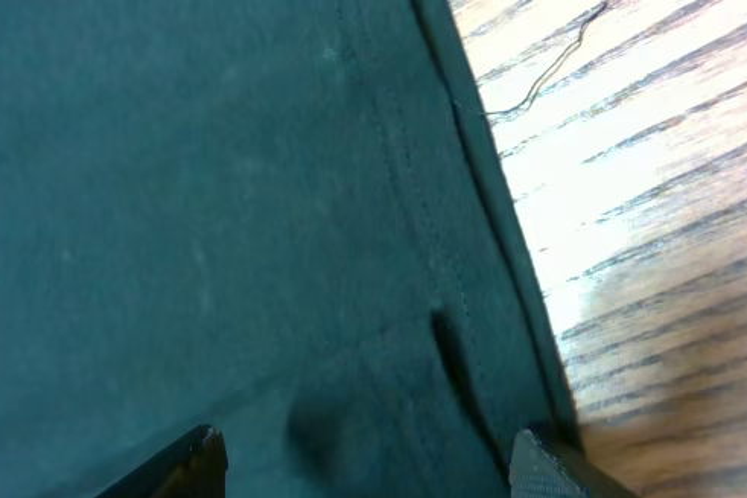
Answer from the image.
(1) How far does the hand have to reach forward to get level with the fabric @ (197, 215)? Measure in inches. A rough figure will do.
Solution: ~3 in
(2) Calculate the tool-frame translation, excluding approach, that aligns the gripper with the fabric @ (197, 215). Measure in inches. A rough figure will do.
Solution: 2 in to the left / 1 in up
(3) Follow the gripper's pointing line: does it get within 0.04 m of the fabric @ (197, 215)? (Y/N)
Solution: N
